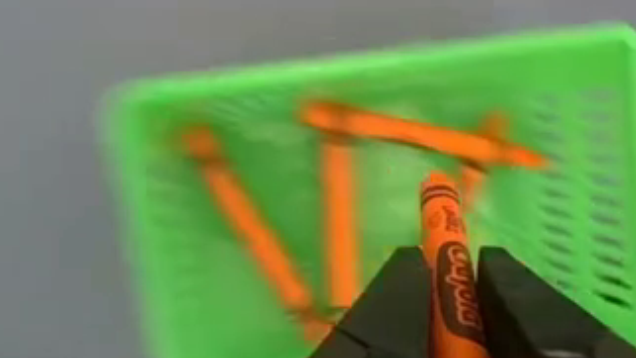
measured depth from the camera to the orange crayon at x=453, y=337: 0.084 meters
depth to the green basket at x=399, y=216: 0.232 meters
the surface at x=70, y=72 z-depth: 0.210 meters
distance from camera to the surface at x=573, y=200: 0.222 meters
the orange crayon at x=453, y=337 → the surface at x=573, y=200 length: 0.157 meters
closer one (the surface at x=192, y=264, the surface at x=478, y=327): the surface at x=478, y=327
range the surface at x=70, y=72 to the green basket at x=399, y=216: 0.118 meters
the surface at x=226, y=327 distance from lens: 0.224 meters
